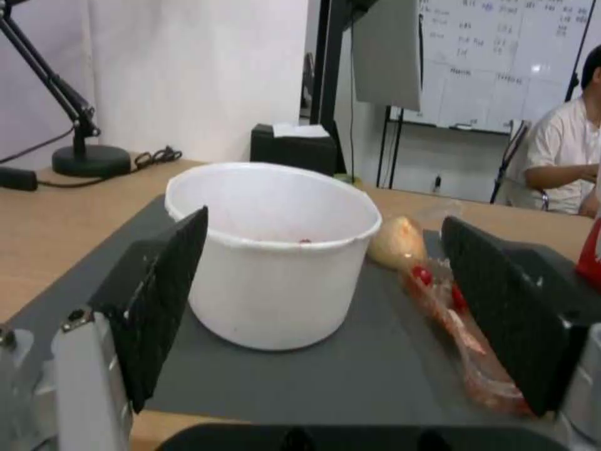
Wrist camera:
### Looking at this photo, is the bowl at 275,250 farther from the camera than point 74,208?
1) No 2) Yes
1) No

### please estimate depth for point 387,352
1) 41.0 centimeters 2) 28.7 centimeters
2) 28.7 centimeters

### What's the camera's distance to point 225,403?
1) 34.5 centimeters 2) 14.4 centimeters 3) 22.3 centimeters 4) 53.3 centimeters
3) 22.3 centimeters

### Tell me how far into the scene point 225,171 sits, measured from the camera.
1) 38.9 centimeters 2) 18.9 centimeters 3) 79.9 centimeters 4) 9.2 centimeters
1) 38.9 centimeters

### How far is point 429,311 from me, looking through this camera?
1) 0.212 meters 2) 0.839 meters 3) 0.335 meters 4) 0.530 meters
3) 0.335 meters

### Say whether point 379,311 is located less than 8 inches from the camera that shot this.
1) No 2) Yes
1) No

